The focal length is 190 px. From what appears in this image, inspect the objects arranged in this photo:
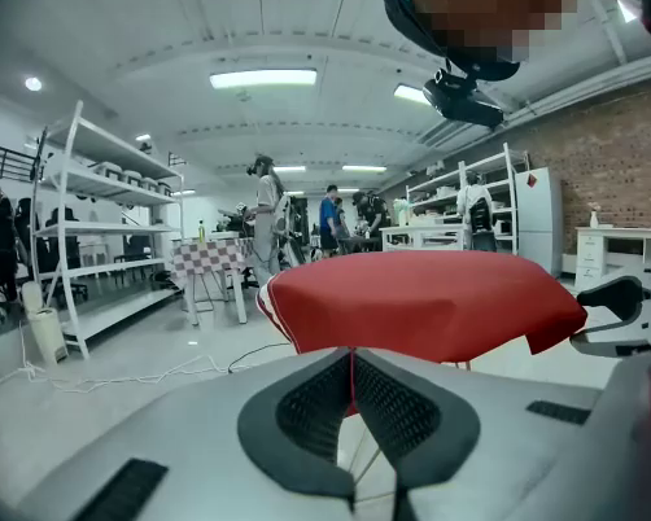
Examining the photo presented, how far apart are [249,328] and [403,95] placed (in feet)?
10.721

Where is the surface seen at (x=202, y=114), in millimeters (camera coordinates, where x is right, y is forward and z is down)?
(-2142, 2614, -2406)

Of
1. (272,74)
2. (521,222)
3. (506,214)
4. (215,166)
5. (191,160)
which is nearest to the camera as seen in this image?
(272,74)

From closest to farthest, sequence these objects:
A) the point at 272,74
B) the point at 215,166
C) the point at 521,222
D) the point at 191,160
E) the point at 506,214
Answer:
the point at 272,74
the point at 521,222
the point at 506,214
the point at 191,160
the point at 215,166

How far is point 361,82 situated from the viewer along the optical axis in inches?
86.69

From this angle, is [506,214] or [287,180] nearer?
[506,214]

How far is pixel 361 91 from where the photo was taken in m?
2.403

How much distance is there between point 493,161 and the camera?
2.306 meters

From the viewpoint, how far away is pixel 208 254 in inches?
66.50

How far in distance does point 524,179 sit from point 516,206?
42.2cm

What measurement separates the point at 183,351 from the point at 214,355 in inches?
11.41

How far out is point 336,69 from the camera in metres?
1.951

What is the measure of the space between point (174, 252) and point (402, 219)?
7.782ft

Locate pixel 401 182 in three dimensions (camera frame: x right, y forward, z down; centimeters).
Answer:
(214.1, 511.2, -226.1)

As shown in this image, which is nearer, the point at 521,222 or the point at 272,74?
the point at 272,74

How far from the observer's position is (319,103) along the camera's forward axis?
8.950 ft

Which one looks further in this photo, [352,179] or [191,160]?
[352,179]

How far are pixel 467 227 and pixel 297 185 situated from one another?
14.112 ft

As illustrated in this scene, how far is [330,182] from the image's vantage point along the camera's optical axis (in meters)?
5.194

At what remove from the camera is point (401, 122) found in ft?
10.688

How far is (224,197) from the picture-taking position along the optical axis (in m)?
5.168

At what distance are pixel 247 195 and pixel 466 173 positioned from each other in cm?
535.5

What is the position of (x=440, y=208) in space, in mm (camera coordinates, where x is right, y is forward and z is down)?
(2786, 4215, -1286)
